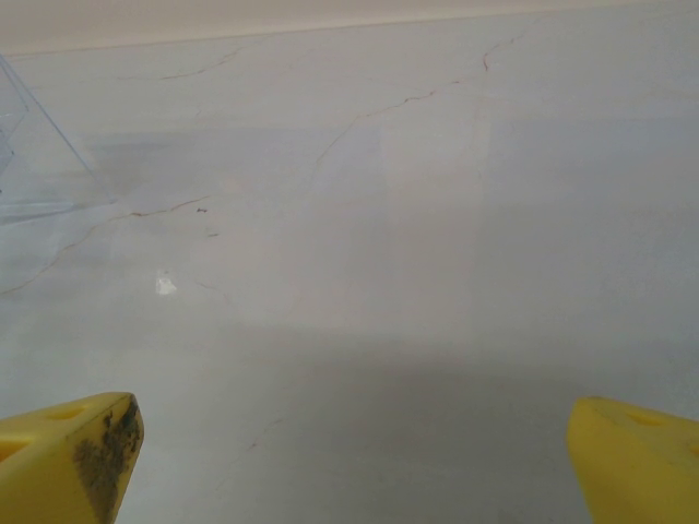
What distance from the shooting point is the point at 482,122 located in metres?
0.265

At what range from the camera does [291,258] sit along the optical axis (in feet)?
0.716

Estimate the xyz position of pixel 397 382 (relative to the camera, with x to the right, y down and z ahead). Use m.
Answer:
(0.020, 0.048, 0.169)

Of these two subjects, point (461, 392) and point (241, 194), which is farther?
point (241, 194)

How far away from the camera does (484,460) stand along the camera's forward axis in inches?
5.80

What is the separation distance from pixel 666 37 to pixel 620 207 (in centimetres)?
17.9

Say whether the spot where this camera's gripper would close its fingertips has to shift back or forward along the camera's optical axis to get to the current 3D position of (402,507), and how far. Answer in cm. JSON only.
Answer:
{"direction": "forward", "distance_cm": 4.8}

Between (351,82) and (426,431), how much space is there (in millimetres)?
256

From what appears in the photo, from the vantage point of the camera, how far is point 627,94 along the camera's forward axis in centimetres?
26.2

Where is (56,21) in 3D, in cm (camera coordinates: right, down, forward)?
(-30.6, -25.3, 44.6)

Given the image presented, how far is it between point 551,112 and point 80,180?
0.310 meters

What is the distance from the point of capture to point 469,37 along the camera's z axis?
0.336m

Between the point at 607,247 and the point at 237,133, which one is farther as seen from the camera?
the point at 237,133

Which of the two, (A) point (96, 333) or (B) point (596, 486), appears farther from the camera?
(A) point (96, 333)

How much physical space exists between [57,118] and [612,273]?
41.2 centimetres

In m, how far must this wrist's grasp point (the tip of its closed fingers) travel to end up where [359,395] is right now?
0.077

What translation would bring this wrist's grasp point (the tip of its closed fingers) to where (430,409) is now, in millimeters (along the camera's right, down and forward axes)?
(30, 22, 67)

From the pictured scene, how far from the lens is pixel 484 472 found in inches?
5.70

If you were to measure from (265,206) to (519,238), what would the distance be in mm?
136

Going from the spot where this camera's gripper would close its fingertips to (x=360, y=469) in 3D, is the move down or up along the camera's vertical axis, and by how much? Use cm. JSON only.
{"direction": "down", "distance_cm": 4.0}

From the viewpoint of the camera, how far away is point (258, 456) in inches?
6.26

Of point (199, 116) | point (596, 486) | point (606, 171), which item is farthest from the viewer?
point (199, 116)

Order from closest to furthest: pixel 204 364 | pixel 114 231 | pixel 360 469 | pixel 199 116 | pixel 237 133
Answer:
pixel 360 469, pixel 204 364, pixel 114 231, pixel 237 133, pixel 199 116

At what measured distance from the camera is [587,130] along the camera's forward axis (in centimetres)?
24.6

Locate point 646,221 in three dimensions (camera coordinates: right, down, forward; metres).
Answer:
(0.141, -0.019, 0.200)

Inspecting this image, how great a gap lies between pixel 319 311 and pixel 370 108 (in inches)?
6.43

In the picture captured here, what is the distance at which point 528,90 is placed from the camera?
280 mm
